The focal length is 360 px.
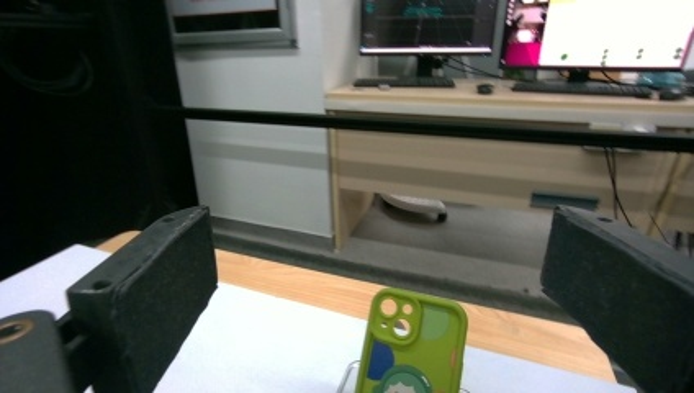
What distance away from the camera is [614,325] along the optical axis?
0.245ft

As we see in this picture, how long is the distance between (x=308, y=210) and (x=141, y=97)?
0.837 meters

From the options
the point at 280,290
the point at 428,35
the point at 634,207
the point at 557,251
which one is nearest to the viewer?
the point at 557,251

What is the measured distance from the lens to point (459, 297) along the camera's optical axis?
4.667 ft

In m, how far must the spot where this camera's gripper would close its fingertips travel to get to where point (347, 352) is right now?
0.326

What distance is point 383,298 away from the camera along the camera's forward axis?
299 millimetres

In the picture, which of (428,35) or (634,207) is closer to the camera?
(634,207)

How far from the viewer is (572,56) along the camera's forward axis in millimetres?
1392

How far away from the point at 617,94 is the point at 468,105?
20.42 inches

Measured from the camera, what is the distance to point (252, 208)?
1810 millimetres

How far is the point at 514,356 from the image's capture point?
1.295 feet

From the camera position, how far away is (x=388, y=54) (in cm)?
170.9

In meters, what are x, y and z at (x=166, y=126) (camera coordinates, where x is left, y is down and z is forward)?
(0.749, -0.294, 1.479)

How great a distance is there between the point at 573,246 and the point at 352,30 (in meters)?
1.743

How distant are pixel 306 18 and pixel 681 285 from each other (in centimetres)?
146.9

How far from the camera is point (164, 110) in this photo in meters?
1.400

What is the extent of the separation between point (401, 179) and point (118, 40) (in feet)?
3.894

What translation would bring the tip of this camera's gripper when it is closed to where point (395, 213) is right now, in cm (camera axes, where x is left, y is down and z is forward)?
(-28.6, 8.9, 198.2)

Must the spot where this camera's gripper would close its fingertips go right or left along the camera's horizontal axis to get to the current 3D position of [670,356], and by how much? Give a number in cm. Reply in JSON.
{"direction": "right", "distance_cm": 4.9}

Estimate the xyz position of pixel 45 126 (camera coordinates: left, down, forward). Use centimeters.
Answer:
(105.3, -24.6, 123.5)

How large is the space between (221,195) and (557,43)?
166.7 cm

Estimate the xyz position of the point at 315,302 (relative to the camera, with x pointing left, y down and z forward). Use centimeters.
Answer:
(4.2, 14.6, 49.5)

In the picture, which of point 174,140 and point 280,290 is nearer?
point 280,290

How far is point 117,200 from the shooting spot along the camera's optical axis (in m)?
1.503

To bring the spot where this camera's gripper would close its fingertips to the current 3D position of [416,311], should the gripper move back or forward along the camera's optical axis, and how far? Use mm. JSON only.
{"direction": "forward", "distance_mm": 169}

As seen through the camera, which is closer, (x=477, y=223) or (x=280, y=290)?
(x=280, y=290)

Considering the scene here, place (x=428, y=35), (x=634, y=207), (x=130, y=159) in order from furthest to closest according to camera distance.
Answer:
(x=428, y=35) → (x=130, y=159) → (x=634, y=207)
